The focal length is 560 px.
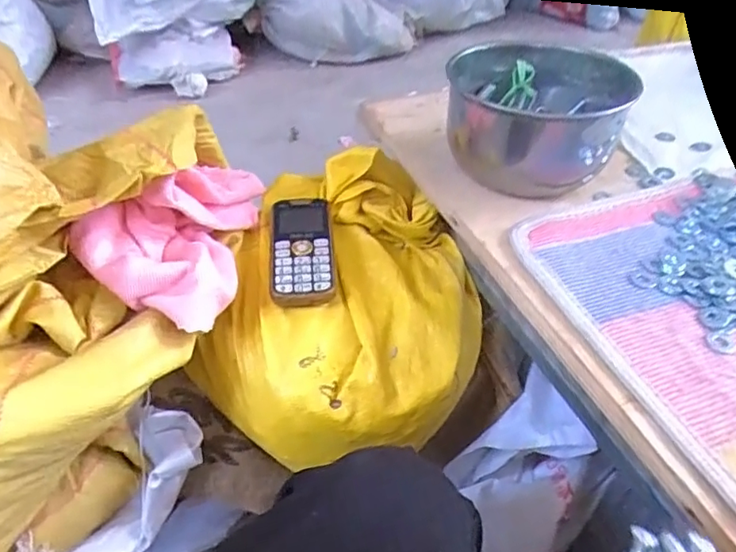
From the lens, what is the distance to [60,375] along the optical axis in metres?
0.406

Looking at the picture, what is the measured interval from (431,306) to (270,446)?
0.190 m

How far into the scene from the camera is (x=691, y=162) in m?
0.585

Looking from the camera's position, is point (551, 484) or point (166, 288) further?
point (551, 484)

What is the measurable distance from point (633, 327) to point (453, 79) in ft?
1.014

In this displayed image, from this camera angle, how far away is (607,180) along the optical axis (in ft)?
1.835

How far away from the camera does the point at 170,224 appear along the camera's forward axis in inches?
19.84

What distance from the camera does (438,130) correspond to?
2.124ft

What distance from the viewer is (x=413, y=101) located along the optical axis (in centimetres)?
71.1

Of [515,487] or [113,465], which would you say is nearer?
[113,465]

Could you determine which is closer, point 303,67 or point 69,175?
point 69,175

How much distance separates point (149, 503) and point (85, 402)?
0.481ft

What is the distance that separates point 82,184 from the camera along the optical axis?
1.534ft

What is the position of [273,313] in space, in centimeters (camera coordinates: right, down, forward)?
(-8.5, 3.4, 50.3)

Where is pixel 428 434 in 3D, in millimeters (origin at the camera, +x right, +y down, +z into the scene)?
(56, 145, 518)

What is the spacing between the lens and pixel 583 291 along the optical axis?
0.425 metres

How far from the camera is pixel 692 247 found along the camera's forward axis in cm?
47.1

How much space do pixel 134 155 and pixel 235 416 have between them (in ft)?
0.786

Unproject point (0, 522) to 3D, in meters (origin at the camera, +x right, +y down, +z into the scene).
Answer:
(-0.268, 0.179, 0.411)

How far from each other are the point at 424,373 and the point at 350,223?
190 millimetres

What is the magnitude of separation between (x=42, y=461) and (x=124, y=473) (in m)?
0.128

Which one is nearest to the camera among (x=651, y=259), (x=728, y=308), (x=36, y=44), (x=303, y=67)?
(x=728, y=308)

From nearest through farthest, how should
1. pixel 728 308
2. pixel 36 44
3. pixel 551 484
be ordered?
pixel 728 308, pixel 551 484, pixel 36 44
